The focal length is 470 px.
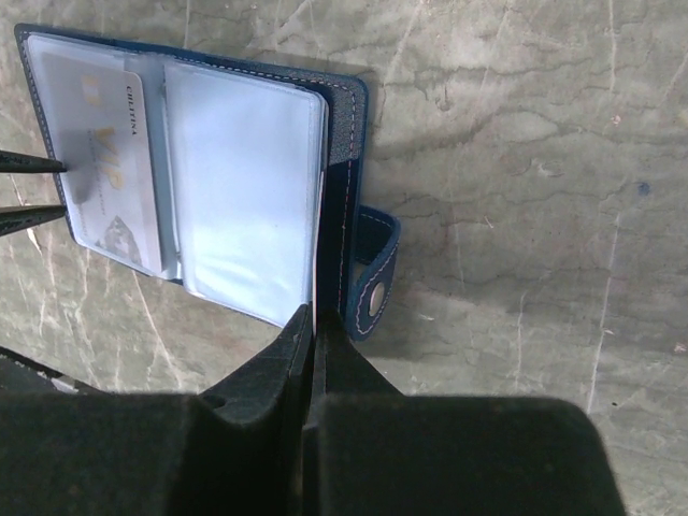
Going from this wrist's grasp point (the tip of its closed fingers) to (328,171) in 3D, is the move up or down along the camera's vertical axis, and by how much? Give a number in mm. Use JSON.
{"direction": "up", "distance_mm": 46}

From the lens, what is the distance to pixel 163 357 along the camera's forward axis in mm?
257

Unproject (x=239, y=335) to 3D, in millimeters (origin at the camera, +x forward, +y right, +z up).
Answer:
(219, -49, -37)

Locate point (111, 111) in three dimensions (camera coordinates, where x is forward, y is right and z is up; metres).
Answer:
(0.179, -0.091, 0.057)

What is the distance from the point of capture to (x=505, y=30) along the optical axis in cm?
11.7

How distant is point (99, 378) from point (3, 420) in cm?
31.6

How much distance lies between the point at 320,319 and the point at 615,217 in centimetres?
8.3

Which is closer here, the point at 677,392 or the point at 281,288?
the point at 677,392

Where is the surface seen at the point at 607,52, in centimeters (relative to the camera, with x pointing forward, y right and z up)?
(11.0, 6.2, 4.9)

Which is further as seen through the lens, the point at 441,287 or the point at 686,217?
the point at 441,287

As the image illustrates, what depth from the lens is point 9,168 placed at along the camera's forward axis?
17.3 cm

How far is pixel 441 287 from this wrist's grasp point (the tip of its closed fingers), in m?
0.043

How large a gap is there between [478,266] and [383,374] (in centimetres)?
6.5

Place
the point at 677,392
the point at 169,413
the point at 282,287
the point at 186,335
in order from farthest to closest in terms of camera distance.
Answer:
the point at 186,335 > the point at 282,287 > the point at 677,392 > the point at 169,413

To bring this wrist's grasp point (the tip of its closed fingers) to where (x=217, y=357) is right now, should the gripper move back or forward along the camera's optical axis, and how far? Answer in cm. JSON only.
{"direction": "forward", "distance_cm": 8.4}

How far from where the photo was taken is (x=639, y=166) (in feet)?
0.384

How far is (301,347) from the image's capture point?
104 mm

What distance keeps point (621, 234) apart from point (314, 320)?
0.086m

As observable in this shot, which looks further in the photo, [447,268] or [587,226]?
[447,268]

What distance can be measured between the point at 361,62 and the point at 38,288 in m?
0.262

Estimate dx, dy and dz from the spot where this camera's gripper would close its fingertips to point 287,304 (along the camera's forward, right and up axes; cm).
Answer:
(3.7, -1.4, -0.1)

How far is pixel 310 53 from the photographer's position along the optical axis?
142 millimetres

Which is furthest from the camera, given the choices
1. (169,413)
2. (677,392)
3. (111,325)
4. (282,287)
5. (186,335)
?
(111,325)

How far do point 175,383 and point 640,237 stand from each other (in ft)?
0.776

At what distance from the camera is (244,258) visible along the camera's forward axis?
0.606ft

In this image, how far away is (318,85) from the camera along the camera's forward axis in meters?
0.141

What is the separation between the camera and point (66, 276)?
10.52 inches
